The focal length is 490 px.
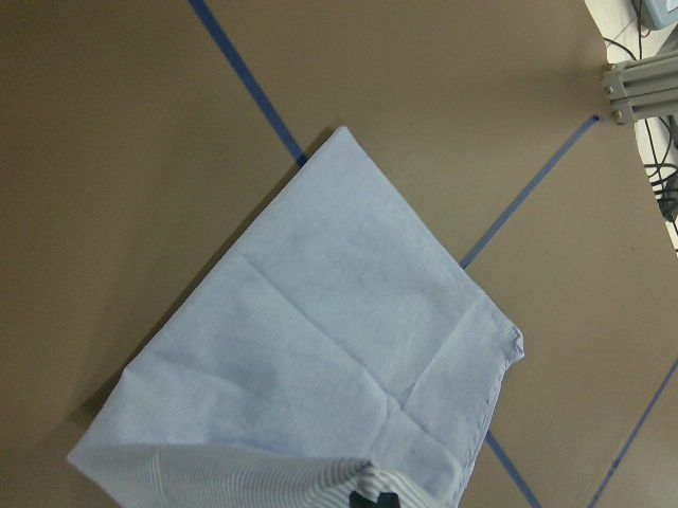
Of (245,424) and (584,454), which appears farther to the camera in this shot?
(584,454)

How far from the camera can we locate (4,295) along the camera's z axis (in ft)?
0.98

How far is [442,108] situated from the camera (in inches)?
18.23

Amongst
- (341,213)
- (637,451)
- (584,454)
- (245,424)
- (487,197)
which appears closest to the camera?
(245,424)

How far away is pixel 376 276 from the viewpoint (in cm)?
42.8

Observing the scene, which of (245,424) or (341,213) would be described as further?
(341,213)

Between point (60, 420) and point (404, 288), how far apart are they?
28.1 cm

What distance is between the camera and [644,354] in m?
0.68

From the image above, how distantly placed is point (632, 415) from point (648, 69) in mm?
448

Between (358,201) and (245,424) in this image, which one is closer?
(245,424)

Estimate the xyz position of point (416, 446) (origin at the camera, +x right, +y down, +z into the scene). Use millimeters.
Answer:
(73, 179, 465)

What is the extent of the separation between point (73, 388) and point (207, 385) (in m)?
0.09

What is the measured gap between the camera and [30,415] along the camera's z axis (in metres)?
0.31

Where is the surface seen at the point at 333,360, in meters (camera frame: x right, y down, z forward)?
(-0.005, 0.087, 0.415)

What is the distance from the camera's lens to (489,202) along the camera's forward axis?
501 mm

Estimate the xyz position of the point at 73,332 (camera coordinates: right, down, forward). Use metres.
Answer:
(-0.172, 0.049, 0.318)

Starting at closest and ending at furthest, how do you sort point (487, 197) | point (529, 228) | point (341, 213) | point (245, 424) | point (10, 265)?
point (10, 265) < point (245, 424) < point (341, 213) < point (487, 197) < point (529, 228)

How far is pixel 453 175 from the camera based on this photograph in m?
0.47

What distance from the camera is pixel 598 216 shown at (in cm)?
59.8

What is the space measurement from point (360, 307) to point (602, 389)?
1.311 feet

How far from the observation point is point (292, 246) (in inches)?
15.41

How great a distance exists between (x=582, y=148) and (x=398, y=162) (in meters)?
0.27

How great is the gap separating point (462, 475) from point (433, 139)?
33.9 centimetres
